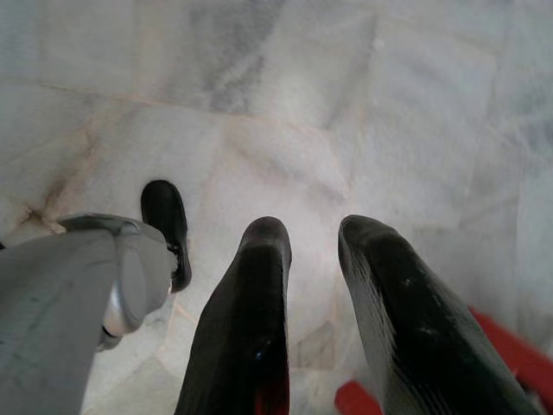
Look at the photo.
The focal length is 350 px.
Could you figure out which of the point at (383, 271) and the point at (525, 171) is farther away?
point at (525, 171)
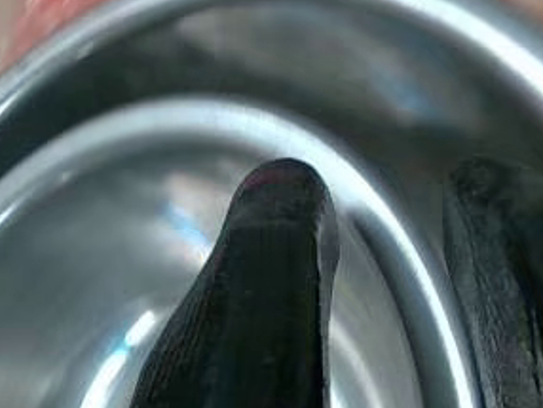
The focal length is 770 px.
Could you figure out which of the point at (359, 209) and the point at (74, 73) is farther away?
point at (74, 73)
